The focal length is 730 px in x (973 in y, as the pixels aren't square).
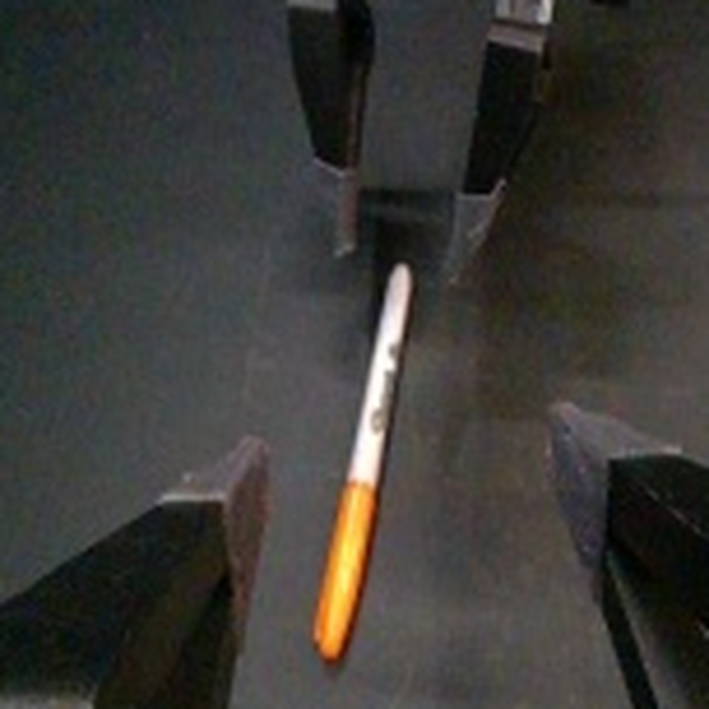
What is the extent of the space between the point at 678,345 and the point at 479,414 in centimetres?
9.9

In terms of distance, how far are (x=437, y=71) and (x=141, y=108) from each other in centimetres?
18.0

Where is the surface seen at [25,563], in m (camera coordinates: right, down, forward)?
(-0.152, 0.072, 0.344)

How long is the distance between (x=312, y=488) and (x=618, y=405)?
14.4 centimetres

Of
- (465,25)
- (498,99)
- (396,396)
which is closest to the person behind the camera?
(498,99)

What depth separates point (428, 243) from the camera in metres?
0.381

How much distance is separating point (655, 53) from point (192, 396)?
297mm

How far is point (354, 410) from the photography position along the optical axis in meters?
0.349

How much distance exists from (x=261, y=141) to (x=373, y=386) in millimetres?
146

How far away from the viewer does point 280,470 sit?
34.3 cm

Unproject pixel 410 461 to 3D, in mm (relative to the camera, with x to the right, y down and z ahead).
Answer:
(26, 37, 335)

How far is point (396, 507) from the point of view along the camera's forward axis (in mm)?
328

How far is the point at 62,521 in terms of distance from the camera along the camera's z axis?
349 mm

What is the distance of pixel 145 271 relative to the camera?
39.8 centimetres

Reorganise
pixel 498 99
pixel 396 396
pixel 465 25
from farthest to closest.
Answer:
pixel 465 25 > pixel 396 396 > pixel 498 99

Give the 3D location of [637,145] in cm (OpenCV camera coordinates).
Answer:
(15.4, -8.5, 38.5)

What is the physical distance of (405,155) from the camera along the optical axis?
406mm

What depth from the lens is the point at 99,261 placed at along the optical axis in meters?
0.405

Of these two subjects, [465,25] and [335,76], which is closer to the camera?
[335,76]

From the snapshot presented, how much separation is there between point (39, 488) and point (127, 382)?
0.056 m

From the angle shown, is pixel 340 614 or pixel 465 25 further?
pixel 465 25

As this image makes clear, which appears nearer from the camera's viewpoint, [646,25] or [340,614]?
[340,614]

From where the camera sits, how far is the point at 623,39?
416 mm
